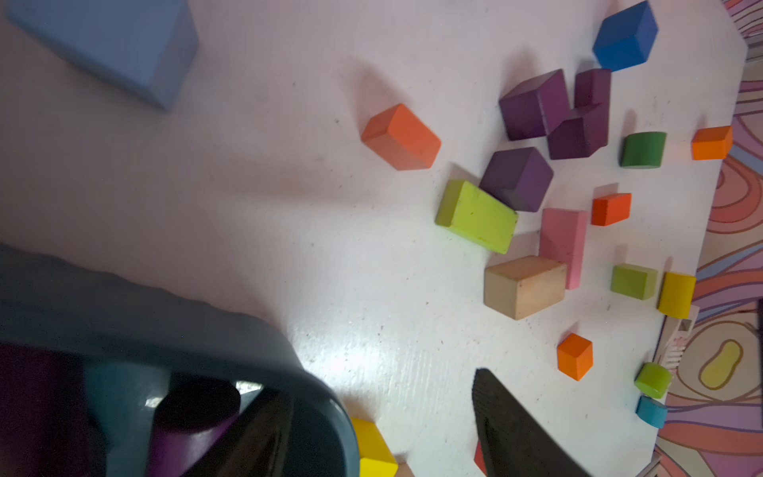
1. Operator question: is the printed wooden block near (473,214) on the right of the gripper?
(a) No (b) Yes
b
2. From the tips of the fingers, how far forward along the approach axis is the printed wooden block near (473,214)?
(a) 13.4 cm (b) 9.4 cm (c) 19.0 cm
b
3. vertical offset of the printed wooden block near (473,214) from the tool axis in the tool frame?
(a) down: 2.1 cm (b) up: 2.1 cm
b
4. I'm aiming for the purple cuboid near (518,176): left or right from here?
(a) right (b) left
a
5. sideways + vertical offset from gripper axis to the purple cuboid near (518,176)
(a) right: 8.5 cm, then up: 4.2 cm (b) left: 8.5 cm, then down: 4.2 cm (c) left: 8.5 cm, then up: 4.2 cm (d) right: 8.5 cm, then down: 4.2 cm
a
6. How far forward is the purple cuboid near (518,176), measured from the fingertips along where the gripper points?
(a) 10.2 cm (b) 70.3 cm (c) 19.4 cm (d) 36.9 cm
a
